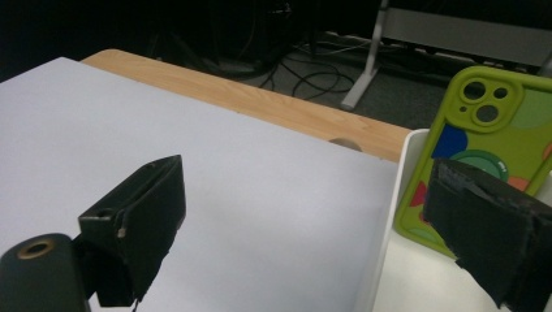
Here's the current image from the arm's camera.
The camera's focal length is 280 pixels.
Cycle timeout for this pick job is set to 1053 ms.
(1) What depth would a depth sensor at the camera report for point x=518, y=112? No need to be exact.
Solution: around 0.18 m
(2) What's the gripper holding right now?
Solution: Nothing, jaws are open
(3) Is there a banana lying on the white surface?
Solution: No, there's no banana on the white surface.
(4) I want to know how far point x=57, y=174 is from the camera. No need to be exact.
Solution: around 0.32 m
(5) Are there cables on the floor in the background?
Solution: Yes, dark cables
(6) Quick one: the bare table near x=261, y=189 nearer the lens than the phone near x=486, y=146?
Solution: no
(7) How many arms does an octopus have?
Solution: An octopus has eight arms.
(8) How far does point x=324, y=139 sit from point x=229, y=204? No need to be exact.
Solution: around 0.17 m
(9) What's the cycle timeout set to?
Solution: 1053 ms
